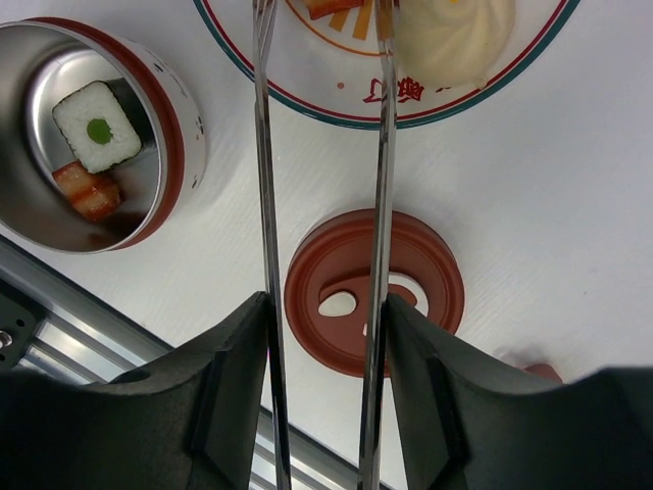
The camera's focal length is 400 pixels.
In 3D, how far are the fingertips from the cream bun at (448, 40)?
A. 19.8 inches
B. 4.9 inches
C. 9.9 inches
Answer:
B
